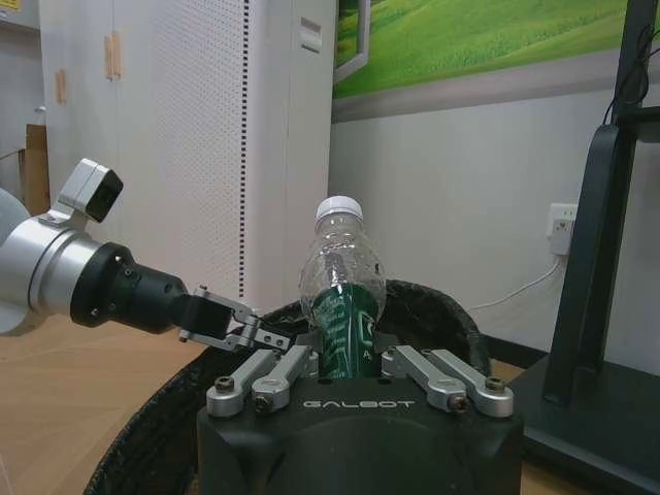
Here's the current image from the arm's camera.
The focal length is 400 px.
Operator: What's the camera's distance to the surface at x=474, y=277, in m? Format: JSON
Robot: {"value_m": 1.121}
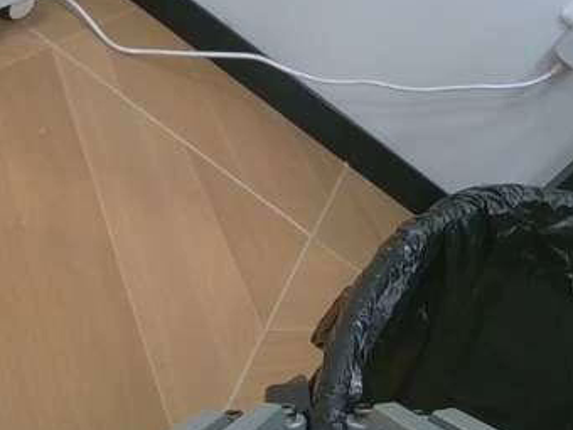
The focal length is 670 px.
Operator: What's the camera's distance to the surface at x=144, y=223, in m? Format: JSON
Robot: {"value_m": 0.681}
